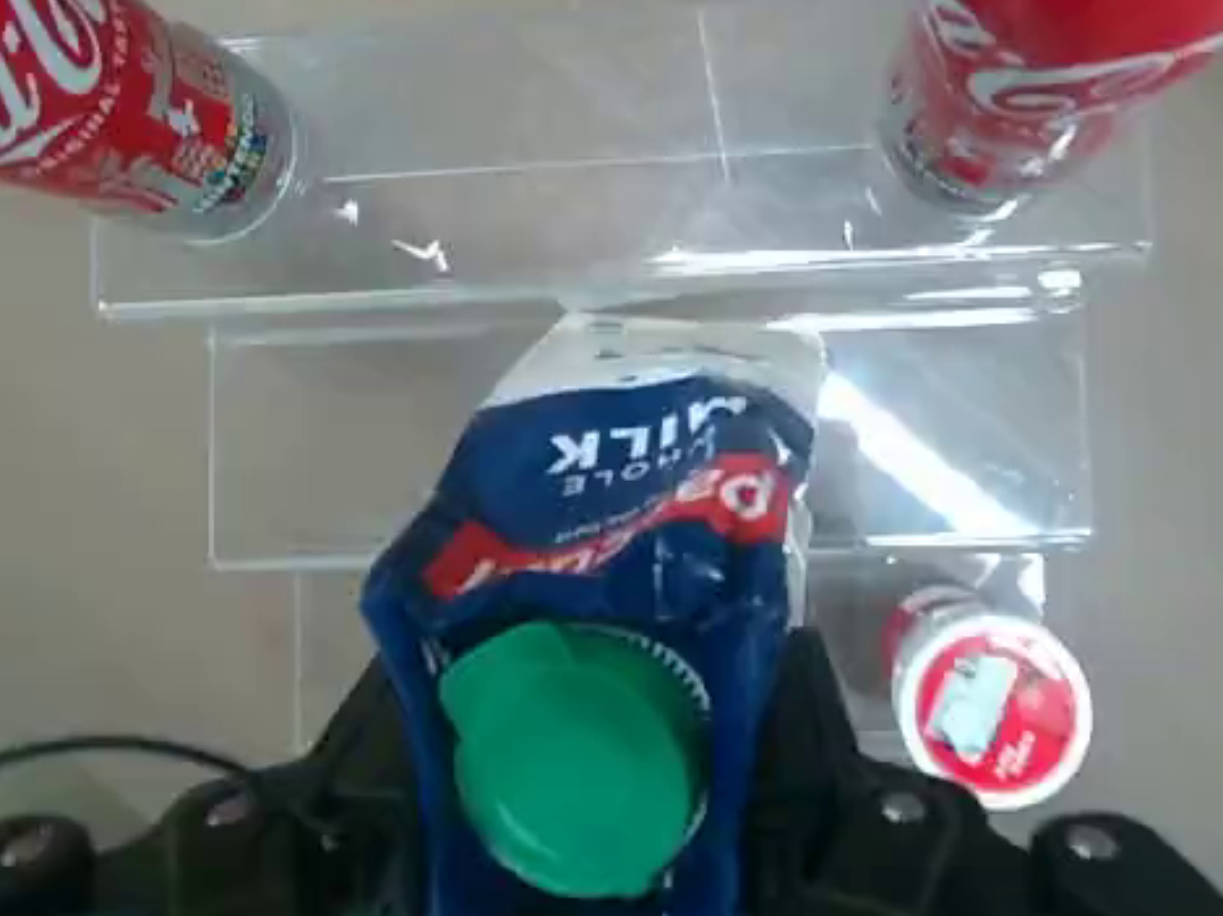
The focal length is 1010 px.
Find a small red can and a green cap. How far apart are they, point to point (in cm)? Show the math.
Small red can: pixel (984, 698), depth: about 28.7 cm
Green cap: pixel (574, 755), depth: about 9.9 cm
Gap across the image: about 11.5 cm
Depth gap = 28.7 - 9.9 = 18.8 cm
Total distance = sqrt(gap across the image^2 + depth gap^2) = sqrt(11.5^2 + 18.8^2) = 22.0 cm
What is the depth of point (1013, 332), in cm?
32.6
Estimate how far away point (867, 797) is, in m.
0.10
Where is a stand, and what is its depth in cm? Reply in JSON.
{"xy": [637, 251], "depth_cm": 26.6}
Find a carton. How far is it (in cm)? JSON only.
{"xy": [608, 606], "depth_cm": 10.3}
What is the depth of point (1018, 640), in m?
0.29
